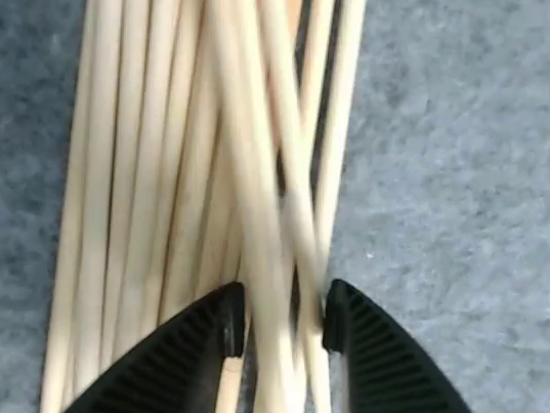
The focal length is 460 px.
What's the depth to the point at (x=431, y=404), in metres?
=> 0.082 m.
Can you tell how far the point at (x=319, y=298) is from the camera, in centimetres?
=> 11.9 cm.
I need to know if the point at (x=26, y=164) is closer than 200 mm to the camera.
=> Yes.
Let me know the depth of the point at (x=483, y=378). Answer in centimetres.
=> 13.6 cm.
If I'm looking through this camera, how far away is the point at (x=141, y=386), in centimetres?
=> 8.7 cm.
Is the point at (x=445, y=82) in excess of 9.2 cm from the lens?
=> Yes.
